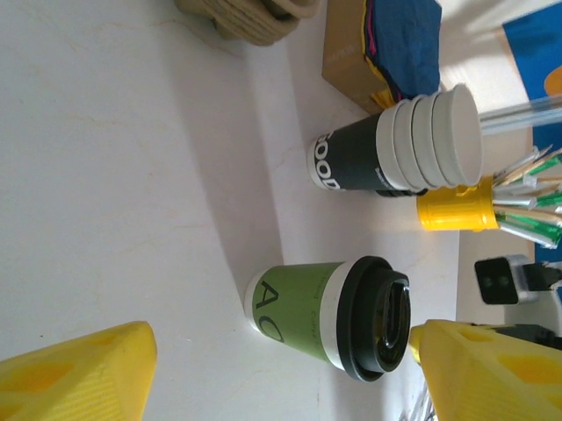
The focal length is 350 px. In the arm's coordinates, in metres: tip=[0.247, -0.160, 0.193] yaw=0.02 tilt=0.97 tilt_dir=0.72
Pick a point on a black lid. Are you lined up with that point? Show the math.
Black lid: at (373, 306)
Going straight down, the gripper lands at: (73, 291)
Gap right in the image ≈ 0.136 m
Gap up in the image ≈ -0.014 m
Image right, in the arm's axes = (cos(yaw), sin(yaw)) = (cos(0.02), sin(0.02)) = (1.000, 0.020)
Image up, in the arm's axes = (-sin(yaw), cos(yaw)) = (-0.020, 1.000)
Move = gap right * image right + gap up * image up = 0.136 * (1.000, 0.020) + (-0.014) * (-0.020, 1.000) = (0.136, -0.011) m
Target = tip + move = (0.247, -0.160) + (0.136, -0.011) = (0.383, -0.171) m
Distance to move = sqrt(0.136^2 + (-0.011)^2) = 0.136 m
Lined up (within 0.02 m)? 0.136 >= 0.02, so no
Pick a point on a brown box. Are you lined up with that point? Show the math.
Brown box: at (346, 70)
Going straight down, the gripper lands at: (73, 291)
Gap right in the image ≈ 0.257 m
Gap up in the image ≈ 0.229 m
Image right, in the arm's axes = (cos(yaw), sin(yaw)) = (cos(0.02), sin(0.02)) = (1.000, 0.020)
Image up, in the arm's axes = (-sin(yaw), cos(yaw)) = (-0.020, 1.000)
Move = gap right * image right + gap up * image up = 0.257 * (1.000, 0.020) + 0.229 * (-0.020, 1.000) = (0.252, 0.234) m
Target = tip + move = (0.247, -0.160) + (0.252, 0.234) = (0.499, 0.074) m
Distance to move = sqrt(0.252^2 + 0.234^2) = 0.344 m
Lined up (within 0.02 m)? 0.344 >= 0.02, so no
